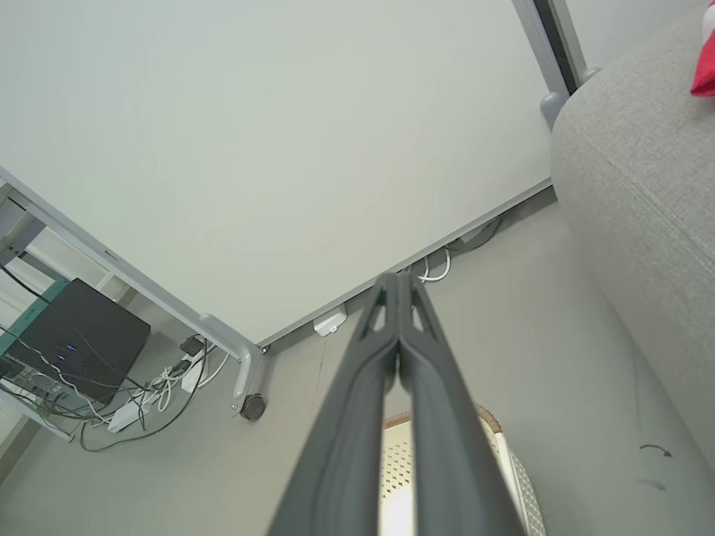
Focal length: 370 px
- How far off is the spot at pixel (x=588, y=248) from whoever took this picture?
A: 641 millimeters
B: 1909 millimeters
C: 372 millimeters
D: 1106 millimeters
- C: 372 millimeters
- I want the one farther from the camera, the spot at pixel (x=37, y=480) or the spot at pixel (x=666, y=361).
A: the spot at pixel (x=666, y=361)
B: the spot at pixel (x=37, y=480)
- B: the spot at pixel (x=37, y=480)
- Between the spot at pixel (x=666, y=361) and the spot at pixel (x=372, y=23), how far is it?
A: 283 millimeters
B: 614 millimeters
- B: 614 millimeters
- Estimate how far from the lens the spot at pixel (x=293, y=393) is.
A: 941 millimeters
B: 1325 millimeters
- A: 941 millimeters
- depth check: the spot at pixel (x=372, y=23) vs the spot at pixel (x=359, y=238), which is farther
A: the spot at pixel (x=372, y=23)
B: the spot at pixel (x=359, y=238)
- B: the spot at pixel (x=359, y=238)
